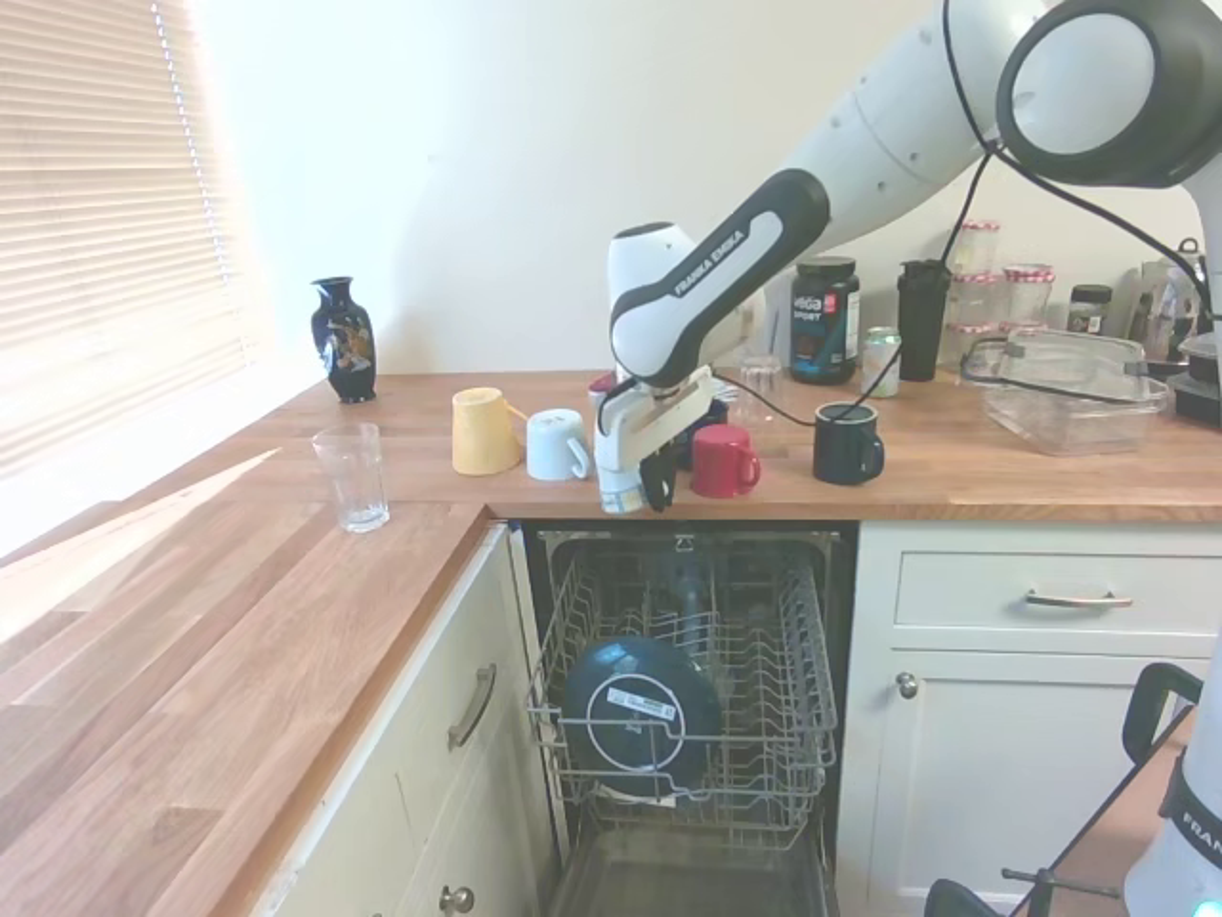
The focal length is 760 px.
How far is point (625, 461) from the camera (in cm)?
86.0
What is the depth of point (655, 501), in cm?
96.5
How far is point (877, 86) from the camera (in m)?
0.56
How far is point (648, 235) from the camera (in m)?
0.79
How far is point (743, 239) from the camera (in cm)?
62.5
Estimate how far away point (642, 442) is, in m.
0.88
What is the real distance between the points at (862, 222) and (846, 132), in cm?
6.9
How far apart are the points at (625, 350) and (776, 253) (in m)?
0.17
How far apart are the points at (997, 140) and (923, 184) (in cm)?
5.6
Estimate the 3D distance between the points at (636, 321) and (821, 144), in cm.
21.6
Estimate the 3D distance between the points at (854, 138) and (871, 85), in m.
0.04
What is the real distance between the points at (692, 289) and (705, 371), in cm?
27.8
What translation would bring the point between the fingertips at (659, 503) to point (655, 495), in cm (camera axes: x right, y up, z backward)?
-0.6, 1.1, 1.9
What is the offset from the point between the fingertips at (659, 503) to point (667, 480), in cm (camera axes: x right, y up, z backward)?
0.8, 3.0, 2.1
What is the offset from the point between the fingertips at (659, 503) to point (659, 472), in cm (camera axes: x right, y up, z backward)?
-0.3, 4.0, 4.0
